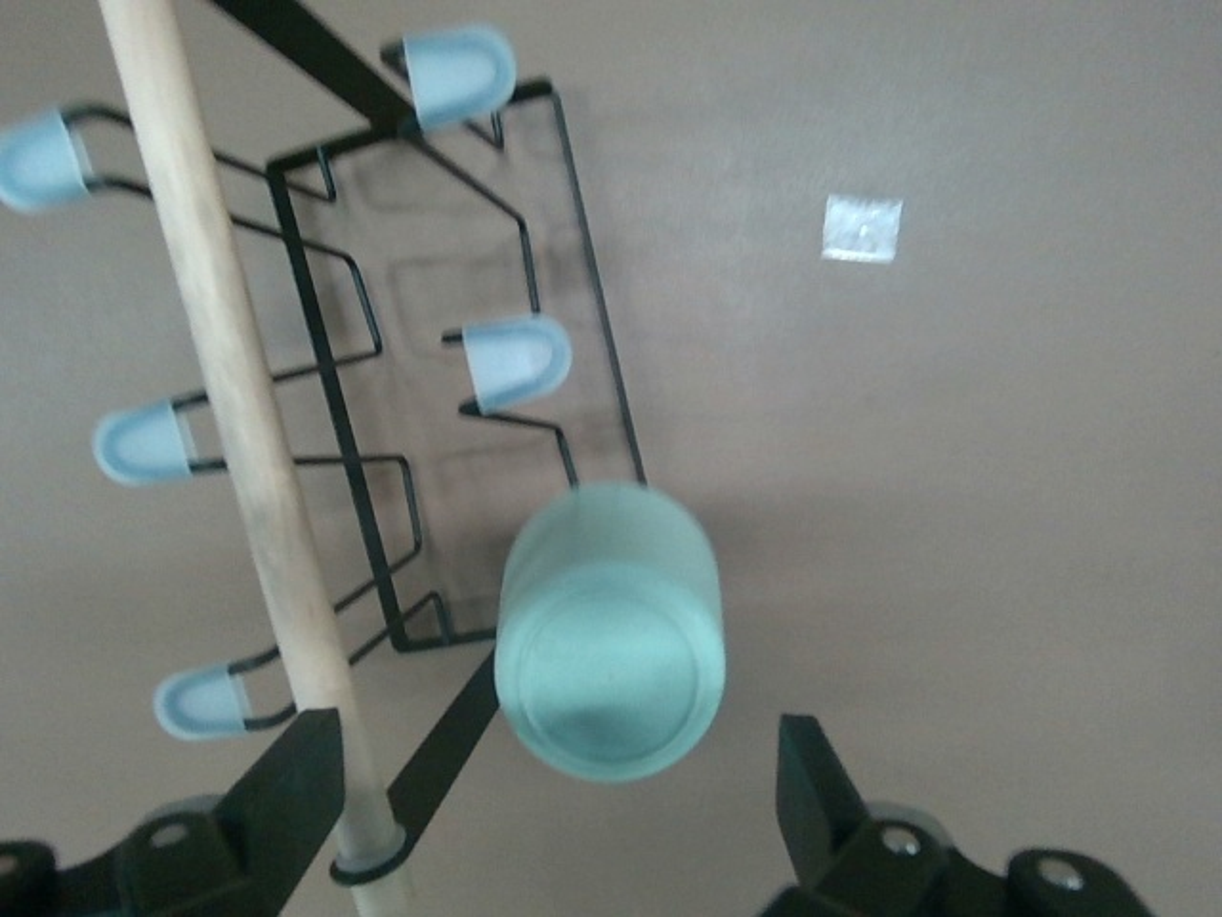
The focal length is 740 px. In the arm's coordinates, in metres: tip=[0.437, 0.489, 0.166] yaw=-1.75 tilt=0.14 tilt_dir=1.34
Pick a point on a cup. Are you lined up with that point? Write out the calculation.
Cup: at (611, 640)
Where the gripper would land: (578, 702)
Gap right in the picture ≈ 0.008 m
Gap up in the picture ≈ 0.016 m
Picture right, in the arm's axes = (cos(yaw), sin(yaw)) = (cos(-1.75), sin(-1.75)) = (-0.178, -0.984)
Picture up, in the arm's axes = (-sin(yaw), cos(yaw)) = (0.984, -0.178)
Move = gap right × picture right + gap up × picture up = 0.008 × (-0.178, -0.984) + 0.016 × (0.984, -0.178) = (0.014, -0.011) m
New position = tip + move = (0.437, 0.489) + (0.014, -0.011) = (0.451, 0.478) m
Length of the move = √(0.014² + (-0.011)²) = 0.018 m
Lined up (within 0.02 m)? 0.018 < 0.02, so yes
